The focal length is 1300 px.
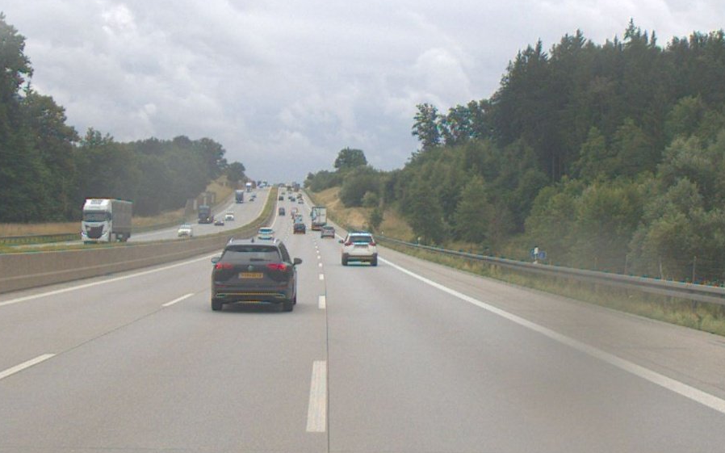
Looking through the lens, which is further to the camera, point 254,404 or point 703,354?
point 703,354

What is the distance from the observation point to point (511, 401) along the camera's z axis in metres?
12.5

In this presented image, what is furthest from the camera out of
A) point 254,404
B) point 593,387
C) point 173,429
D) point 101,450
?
point 593,387

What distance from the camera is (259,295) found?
24.7m

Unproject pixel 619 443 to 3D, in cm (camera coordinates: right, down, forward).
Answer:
(197, 159, 1002)

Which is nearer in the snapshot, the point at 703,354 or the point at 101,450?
the point at 101,450

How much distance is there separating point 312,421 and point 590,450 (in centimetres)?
244

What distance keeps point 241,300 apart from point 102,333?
461 cm

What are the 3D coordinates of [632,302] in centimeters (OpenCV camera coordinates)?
(616, 165, 2980)

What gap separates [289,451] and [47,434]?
1943mm

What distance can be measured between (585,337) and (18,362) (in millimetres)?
9313

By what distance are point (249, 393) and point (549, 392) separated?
3.09m

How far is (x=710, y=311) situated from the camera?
78.9 feet

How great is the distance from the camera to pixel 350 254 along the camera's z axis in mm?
66041

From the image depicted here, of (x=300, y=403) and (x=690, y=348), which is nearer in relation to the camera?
(x=300, y=403)

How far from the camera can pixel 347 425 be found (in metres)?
10.8

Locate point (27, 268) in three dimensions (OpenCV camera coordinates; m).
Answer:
(-9.58, 1.15, 37.09)

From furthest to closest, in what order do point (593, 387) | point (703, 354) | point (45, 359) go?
point (703, 354), point (45, 359), point (593, 387)

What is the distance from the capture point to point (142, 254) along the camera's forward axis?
61.3 metres

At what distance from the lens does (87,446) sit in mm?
9408

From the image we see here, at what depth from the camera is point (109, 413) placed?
11330mm

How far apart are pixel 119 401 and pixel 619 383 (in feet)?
18.4

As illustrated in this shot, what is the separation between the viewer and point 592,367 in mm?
16151
